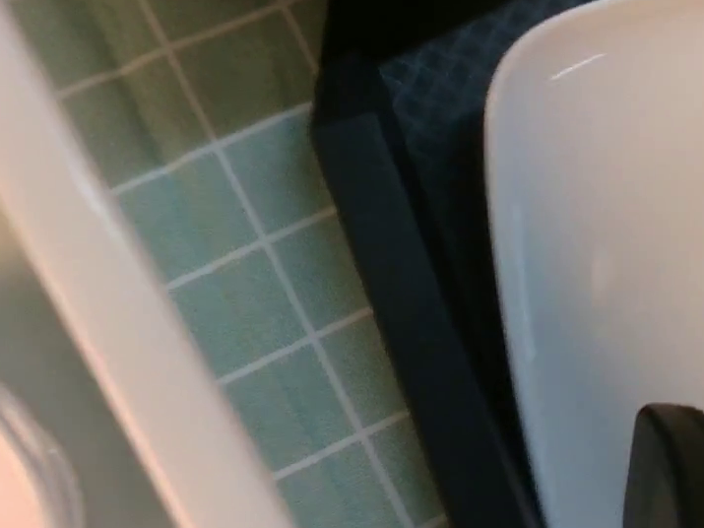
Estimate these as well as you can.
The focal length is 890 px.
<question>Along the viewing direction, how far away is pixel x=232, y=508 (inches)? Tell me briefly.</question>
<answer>Pixel x=232, y=508 has a depth from the camera of 6.8 in.</answer>
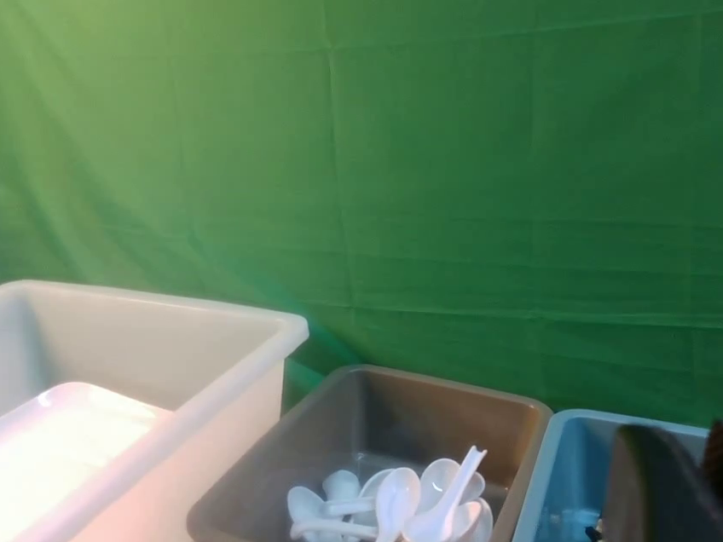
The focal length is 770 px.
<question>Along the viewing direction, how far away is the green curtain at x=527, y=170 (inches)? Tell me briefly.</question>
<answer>The green curtain at x=527, y=170 has a depth from the camera of 26.0 in.</answer>
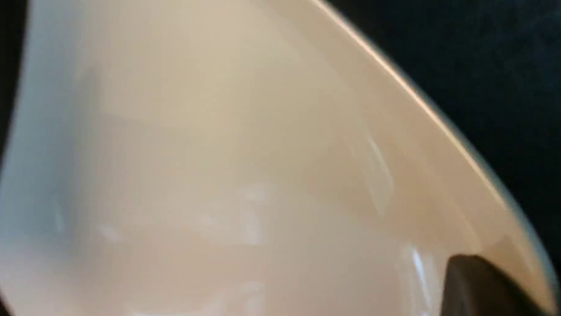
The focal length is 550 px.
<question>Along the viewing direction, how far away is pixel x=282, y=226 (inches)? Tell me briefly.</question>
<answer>Pixel x=282, y=226 has a depth from the camera of 7.5 in.</answer>
